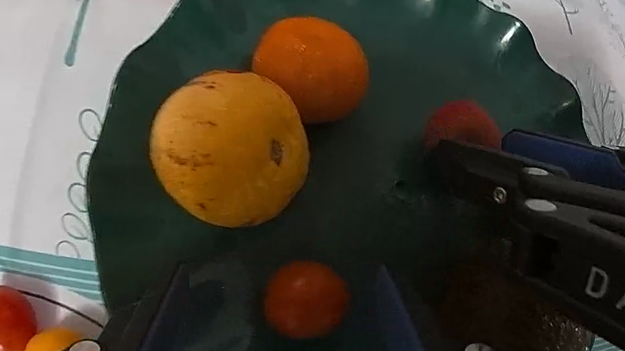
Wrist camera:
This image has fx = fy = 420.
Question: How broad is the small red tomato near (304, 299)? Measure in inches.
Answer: 1.2in

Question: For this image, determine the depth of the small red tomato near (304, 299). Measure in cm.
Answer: 13.6cm

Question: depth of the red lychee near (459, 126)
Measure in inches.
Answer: 6.1in

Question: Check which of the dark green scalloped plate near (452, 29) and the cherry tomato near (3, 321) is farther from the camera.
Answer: the dark green scalloped plate

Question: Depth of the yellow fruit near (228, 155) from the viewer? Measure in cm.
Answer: 12.3cm

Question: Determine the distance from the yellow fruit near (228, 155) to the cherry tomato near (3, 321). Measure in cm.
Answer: 10.5cm

